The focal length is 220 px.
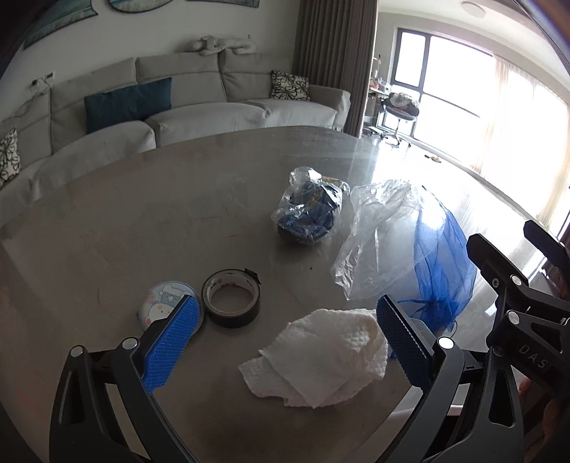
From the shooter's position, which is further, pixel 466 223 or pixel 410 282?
pixel 466 223

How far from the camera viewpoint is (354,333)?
112 millimetres

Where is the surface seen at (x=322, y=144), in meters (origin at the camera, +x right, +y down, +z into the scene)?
(0.104, -0.270, 0.576)

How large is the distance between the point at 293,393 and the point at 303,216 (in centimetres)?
16.4

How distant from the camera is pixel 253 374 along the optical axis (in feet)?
0.418

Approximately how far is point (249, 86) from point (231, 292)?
6.371 ft

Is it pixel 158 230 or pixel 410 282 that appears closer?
pixel 410 282

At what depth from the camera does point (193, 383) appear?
12.0 cm

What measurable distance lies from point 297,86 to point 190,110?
3.615 feet

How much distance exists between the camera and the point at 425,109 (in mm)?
2591

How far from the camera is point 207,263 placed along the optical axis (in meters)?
0.208

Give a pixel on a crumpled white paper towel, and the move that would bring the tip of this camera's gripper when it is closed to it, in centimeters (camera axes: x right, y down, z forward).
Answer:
(320, 360), offset (2.1, 3.7, -1.6)

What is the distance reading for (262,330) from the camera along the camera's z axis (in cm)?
16.1

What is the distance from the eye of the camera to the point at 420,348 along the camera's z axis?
64mm

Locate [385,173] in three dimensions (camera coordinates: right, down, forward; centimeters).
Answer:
(23.6, -15.5, 46.2)

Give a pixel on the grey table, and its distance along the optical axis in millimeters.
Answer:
(142, 221), 247 millimeters

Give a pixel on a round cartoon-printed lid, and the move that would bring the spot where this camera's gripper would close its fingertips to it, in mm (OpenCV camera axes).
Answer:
(164, 308), offset (-95, 20, 17)

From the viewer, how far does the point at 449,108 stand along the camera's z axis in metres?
2.259

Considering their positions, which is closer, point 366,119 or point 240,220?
point 240,220

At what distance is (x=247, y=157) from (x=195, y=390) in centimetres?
42.0

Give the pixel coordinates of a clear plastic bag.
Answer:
(377,249)
